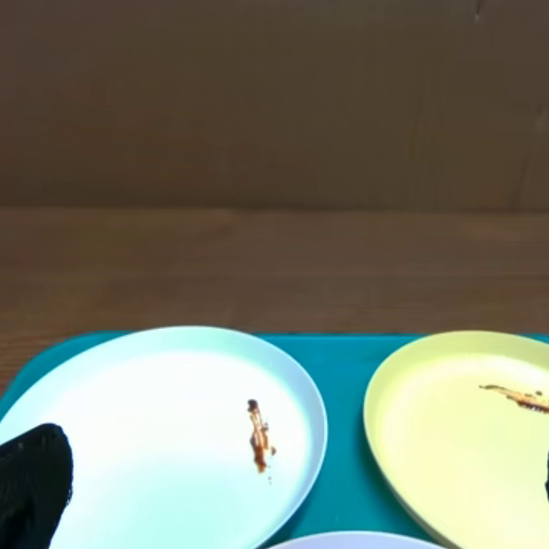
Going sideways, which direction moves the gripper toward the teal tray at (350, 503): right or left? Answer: right
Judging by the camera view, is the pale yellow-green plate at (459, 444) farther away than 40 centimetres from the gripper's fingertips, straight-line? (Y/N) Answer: N
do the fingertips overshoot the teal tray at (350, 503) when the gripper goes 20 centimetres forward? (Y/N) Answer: Y
